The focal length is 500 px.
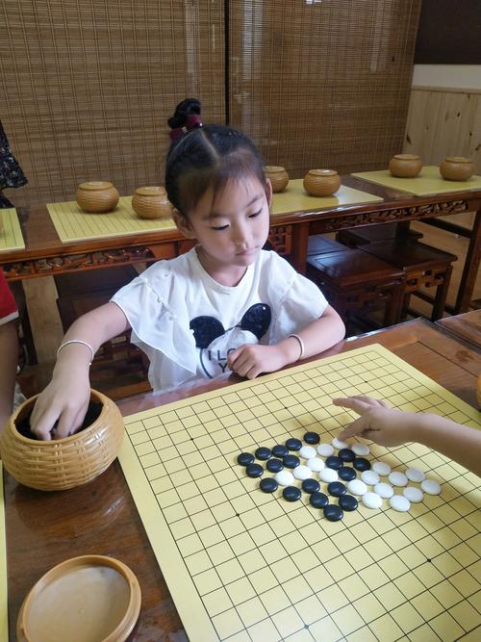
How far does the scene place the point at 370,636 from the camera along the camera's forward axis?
49 cm

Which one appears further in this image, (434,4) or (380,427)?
(434,4)

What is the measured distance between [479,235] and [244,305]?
1.81m

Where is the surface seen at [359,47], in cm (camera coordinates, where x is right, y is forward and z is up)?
(79, 328, 181)

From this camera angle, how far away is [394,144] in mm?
3740

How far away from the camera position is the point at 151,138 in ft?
9.61

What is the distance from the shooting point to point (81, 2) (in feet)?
8.20

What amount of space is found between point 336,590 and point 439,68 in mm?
3724

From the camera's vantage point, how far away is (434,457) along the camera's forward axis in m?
0.72

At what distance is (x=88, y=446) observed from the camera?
64cm

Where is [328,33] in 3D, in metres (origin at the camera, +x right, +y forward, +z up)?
(0.56, 3.15, 1.83)

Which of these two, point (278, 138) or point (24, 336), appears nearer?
point (24, 336)

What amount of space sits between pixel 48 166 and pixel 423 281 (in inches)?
82.3

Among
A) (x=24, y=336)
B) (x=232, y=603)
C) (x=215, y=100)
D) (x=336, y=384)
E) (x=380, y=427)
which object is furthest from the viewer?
(x=215, y=100)

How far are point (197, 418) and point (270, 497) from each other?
0.66 ft

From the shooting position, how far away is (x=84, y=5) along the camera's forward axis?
2508mm

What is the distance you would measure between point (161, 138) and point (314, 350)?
235 centimetres

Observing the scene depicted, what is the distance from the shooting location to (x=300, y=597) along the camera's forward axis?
1.71 ft

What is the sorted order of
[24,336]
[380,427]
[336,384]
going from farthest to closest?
[24,336] → [336,384] → [380,427]

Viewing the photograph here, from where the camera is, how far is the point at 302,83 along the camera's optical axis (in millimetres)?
3207

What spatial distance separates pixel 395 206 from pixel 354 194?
195mm

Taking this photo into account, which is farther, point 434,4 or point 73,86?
point 434,4

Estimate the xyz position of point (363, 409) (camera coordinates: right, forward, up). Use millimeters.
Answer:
(191, 774, -138)
